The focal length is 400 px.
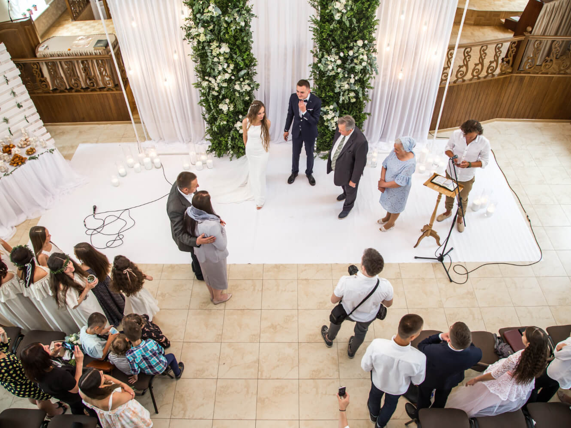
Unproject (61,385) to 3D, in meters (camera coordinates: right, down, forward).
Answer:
(-1.68, 1.29, 3.01)

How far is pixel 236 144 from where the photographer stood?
6.37 m

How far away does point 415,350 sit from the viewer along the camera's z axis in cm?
284

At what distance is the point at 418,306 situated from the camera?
4.51 m

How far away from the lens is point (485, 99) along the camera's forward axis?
23.4 ft

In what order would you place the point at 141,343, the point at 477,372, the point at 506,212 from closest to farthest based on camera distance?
the point at 141,343 → the point at 477,372 → the point at 506,212

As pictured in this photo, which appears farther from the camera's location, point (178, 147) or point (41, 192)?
point (178, 147)

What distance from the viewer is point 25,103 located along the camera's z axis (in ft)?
20.0

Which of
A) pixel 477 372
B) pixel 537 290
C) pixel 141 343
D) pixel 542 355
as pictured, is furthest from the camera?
pixel 537 290

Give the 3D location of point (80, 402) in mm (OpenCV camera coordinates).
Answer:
(-1693, 1560, 3310)

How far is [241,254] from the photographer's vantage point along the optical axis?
512cm

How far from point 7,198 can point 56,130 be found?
2414mm

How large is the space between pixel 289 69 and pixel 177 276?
11.9 ft

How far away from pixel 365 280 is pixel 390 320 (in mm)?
1441

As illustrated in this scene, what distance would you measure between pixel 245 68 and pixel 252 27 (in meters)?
0.76

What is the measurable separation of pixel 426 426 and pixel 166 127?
585 cm

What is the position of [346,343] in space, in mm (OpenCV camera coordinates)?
(634, 1349, 4178)

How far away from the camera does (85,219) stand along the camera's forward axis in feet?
18.4

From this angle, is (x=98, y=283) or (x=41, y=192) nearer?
(x=98, y=283)

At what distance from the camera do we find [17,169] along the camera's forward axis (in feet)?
17.9

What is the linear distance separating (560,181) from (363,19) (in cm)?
391

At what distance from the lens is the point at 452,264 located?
4969mm

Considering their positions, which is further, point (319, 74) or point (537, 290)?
point (319, 74)
